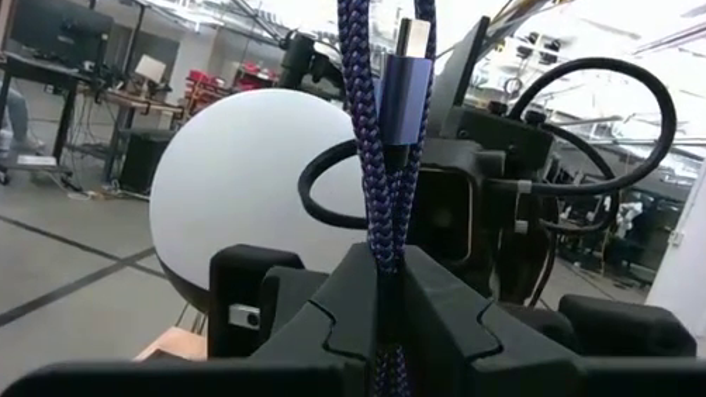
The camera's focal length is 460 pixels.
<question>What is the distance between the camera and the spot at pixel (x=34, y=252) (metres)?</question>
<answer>2.636 m.</answer>
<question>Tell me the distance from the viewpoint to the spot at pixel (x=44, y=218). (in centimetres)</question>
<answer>312.6 cm.</answer>
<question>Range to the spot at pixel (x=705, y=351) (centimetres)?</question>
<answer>346.0 cm.</answer>
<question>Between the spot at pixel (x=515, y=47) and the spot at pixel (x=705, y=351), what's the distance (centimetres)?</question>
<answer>332.8 cm.</answer>
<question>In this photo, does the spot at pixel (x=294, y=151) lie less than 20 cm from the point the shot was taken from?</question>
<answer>No.</answer>
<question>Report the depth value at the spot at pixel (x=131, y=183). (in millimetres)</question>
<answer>4197 mm.</answer>
